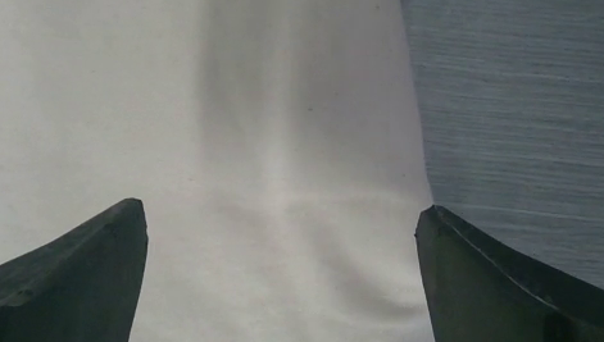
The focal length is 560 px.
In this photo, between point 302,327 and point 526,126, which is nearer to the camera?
point 302,327

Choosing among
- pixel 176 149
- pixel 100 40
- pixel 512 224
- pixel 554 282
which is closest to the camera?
pixel 554 282

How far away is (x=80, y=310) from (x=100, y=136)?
10.3 centimetres

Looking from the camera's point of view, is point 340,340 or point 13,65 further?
point 340,340

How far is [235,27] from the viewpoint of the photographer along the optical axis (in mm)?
177

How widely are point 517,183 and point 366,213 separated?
11.1 centimetres

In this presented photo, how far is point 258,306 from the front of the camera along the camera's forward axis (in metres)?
0.215

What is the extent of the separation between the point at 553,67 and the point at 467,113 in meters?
0.042

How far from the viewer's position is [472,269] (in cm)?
10.8

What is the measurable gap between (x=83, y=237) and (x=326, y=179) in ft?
0.328

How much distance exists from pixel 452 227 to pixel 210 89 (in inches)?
3.90

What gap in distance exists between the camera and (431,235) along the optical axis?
5.44 inches

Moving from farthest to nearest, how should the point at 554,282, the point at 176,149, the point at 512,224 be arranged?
the point at 512,224, the point at 176,149, the point at 554,282

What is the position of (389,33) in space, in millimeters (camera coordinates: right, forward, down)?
(28, 180, -45)

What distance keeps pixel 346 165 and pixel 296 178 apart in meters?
0.018

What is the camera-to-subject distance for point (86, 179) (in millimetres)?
205

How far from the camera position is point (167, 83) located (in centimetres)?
18.7

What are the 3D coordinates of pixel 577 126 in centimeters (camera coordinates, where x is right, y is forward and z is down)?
(12.8, 25.8, -2.1)

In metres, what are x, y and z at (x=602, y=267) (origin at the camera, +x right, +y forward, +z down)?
(0.156, 0.293, 0.050)

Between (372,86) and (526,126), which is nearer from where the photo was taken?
(372,86)

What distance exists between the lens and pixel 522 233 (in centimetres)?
28.6

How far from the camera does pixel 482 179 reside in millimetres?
273

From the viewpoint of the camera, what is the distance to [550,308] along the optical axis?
3.11 inches
